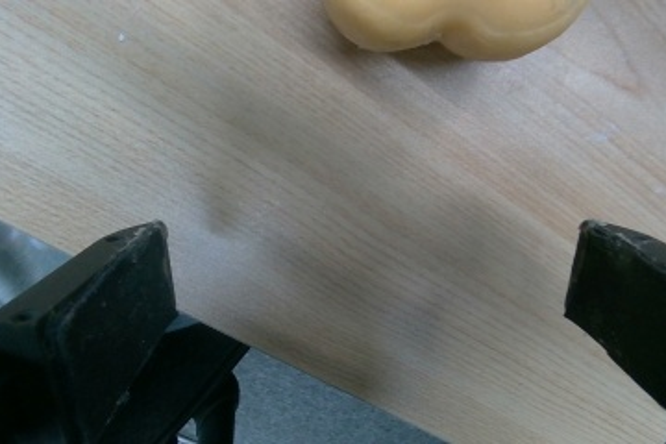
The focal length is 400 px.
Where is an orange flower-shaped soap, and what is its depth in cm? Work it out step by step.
Location: (487, 30)
Opposite edges: (339, 29), (563, 29)
Size in pixels = 563 - 339 = 224 px
Physical size ≈ 4.3 cm
Depth = focal length × physical size / size in pixels = 400 × 4.3 / 224 = 7.7 cm
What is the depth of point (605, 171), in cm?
11.4
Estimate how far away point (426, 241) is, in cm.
11.9
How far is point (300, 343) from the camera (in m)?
0.128
